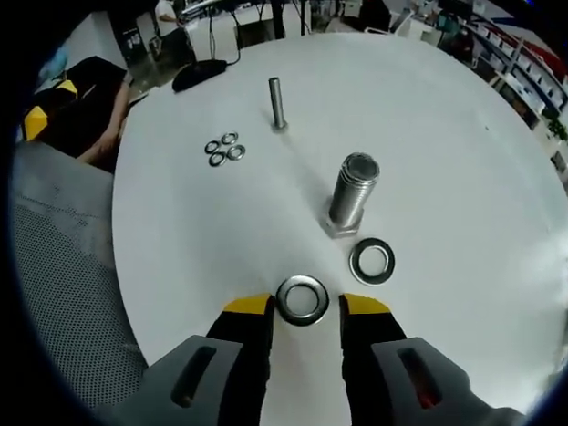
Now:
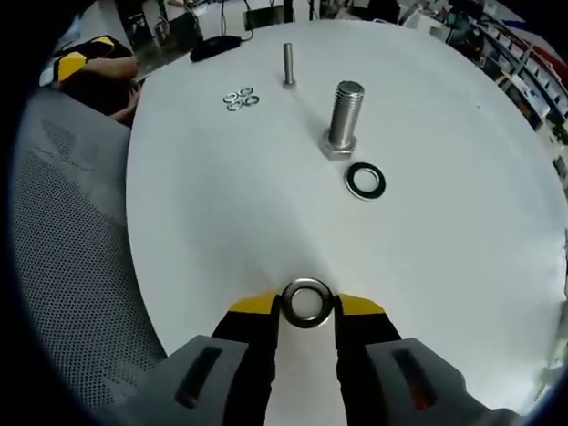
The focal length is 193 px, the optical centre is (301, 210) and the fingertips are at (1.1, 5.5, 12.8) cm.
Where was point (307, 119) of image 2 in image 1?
[303, 174]
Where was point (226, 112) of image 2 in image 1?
[208, 167]
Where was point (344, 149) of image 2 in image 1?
[349, 228]
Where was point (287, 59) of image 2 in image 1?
[275, 99]
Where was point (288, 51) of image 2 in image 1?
[275, 88]
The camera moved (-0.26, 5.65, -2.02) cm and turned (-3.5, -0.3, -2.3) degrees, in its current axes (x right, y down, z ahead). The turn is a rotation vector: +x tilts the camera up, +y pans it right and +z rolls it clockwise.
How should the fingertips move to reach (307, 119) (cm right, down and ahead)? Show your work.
In image 1: (303, 174)
Lens distortion: too large to triangulate
Depth ≈ 18.1 cm
Right of the camera ≈ 0.7 cm
Down from the camera ≈ -9.3 cm
From the fingertips = (right, down, depth) - fingertips = (0.7, -9.3, 18.1) - (1.1, 5.5, 12.8) = (-0.4, -14.8, 5.3) cm
Between the fingers? no
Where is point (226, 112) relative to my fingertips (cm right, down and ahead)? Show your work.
In image 1: (208, 167)
Lens distortion: too large to triangulate
Depth ≈ 18.8 cm
Right of the camera ≈ -8.5 cm
Down from the camera ≈ -11.2 cm
From the fingertips = (right, down, depth) - fingertips = (-8.5, -11.2, 18.8) - (1.1, 5.5, 12.8) = (-9.6, -16.7, 6.0) cm
Between the fingers? no
